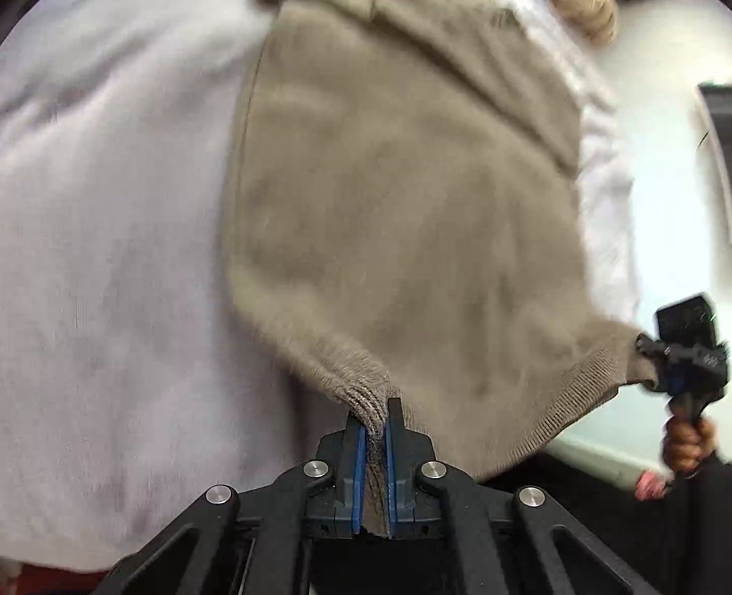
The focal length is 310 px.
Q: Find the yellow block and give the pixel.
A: yellow block not found
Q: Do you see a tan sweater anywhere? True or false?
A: true
